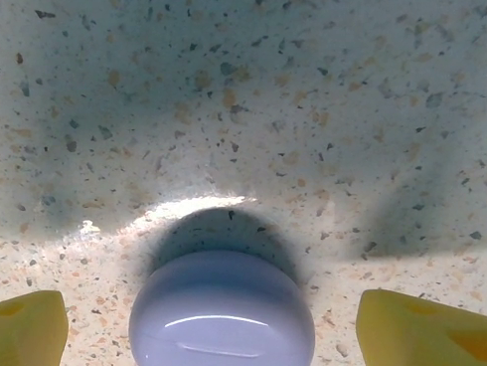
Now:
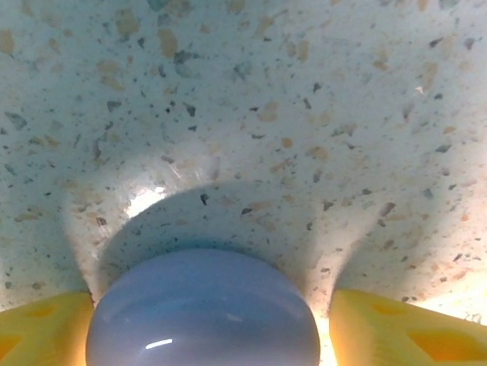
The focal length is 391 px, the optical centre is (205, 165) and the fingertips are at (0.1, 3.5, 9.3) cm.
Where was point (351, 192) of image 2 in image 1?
[344, 228]
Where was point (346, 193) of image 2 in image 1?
[340, 228]
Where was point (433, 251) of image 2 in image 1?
[403, 287]
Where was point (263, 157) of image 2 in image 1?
[282, 191]
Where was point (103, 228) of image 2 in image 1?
[149, 223]
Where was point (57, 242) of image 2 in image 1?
[110, 228]
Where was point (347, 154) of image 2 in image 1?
[345, 199]
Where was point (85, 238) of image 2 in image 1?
[133, 229]
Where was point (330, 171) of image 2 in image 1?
[330, 209]
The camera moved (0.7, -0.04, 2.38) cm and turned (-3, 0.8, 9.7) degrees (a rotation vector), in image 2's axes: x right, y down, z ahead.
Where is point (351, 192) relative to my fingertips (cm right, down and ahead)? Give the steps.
Same point in image 1: (344, 228)
Lens distortion: small
With the camera's turn undone = (344, 228) rotated by (3, -0.8, -9.7) degrees = (344, 183)
Parallax in y = 183 − 192 = -9 px, too small to triangulate
Depth ≈ 7.7 cm
Right of the camera = (x − centre x) × depth / focal length = (351 − 205) × 7.7 / 391 = 2.9 cm
Down from the camera = (y − centre y) × depth / focal length = (192 − 165) × 7.7 / 391 = 0.5 cm
From the fingertips = (right, down, depth) − fingertips = (2.9, 0.5, 7.7) − (0.1, 3.5, 9.3) = (2.8, -3.0, -1.6) cm
Between the fingers? no
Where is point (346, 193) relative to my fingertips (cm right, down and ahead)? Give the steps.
Same point in image 1: (340, 228)
Lens distortion: small
With the camera's turn undone = (340, 228) rotated by (3, -0.8, -9.7) degrees = (340, 184)
Parallax in y = 184 − 193 = -9 px, too small to triangulate
Depth ≈ 7.7 cm
Right of the camera = (x − centre x) × depth / focal length = (346 − 205) × 7.7 / 391 = 2.8 cm
Down from the camera = (y − centre y) × depth / focal length = (193 − 165) × 7.7 / 391 = 0.6 cm
From the fingertips = (right, down, depth) − fingertips = (2.8, 0.6, 7.7) − (0.1, 3.5, 9.3) = (2.7, -2.9, -1.6) cm
Between the fingers? no
